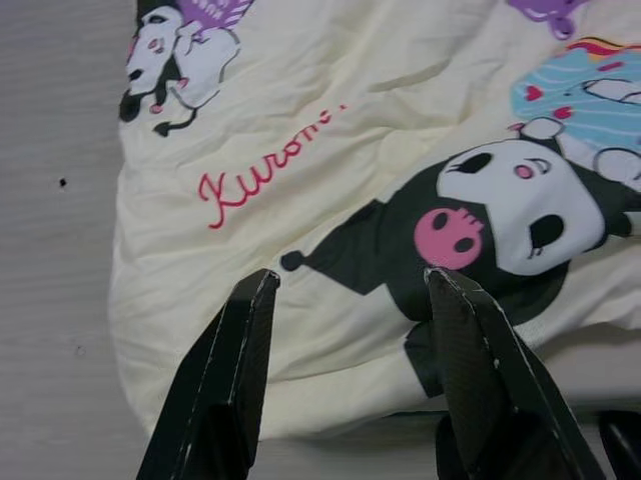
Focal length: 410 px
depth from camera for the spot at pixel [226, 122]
Approx. 13.6 inches
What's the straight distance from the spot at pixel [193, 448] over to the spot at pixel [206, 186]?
Approx. 11.5 inches
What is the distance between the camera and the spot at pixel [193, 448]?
Approx. 2.4 inches
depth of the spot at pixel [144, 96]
Approx. 15.6 inches
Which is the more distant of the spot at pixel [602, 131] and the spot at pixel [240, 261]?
The spot at pixel [240, 261]
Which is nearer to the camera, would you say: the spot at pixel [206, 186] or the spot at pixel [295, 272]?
The spot at pixel [295, 272]
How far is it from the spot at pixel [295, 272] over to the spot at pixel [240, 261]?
Approx. 1.9 inches
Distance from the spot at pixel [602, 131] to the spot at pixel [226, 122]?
Approx. 10.7 inches
